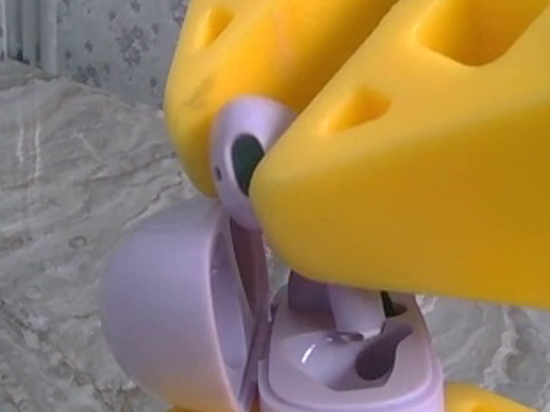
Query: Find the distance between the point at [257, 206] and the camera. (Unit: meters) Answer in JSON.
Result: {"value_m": 0.071}
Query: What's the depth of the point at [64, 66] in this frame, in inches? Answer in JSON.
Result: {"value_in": 33.8}
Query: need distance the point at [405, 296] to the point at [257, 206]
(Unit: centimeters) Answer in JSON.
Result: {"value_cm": 2.4}
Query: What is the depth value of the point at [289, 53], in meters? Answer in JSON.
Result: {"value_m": 0.085}
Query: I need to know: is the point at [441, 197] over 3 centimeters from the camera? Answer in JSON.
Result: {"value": true}
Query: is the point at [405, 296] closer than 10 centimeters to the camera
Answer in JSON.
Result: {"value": true}
